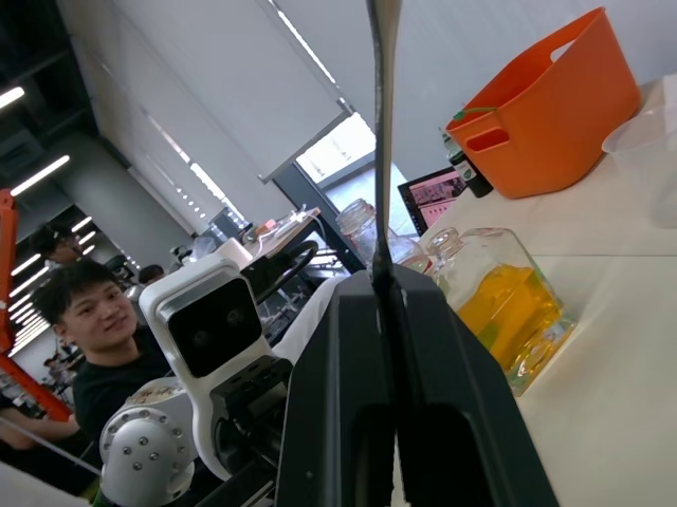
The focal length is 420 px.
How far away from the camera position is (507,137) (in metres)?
0.542

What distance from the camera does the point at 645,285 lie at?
0.349 m

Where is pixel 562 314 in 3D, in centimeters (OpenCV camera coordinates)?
(19.8, 5.6, 36.4)

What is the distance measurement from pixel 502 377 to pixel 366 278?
0.031 m

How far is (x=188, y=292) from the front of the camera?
18.8cm

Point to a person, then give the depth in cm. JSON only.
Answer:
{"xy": [91, 339], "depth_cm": 93.2}

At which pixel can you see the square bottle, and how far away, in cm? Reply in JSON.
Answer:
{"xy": [501, 296], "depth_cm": 34.4}

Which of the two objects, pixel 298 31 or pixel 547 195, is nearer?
pixel 547 195

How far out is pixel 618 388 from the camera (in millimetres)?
295

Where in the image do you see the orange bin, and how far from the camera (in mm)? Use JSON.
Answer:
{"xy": [541, 106], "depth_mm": 503}

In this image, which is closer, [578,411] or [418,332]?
[418,332]

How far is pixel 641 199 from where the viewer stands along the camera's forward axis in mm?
385

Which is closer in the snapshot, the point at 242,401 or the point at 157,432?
the point at 242,401

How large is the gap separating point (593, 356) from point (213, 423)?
295 mm

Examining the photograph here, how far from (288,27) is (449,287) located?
1314mm

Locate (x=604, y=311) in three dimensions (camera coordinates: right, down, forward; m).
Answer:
(0.232, 0.053, 0.358)

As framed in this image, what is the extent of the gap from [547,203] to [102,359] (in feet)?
3.226

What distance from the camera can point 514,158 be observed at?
55.8 centimetres

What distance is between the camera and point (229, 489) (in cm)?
17.7

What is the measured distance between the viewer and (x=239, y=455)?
0.189 metres
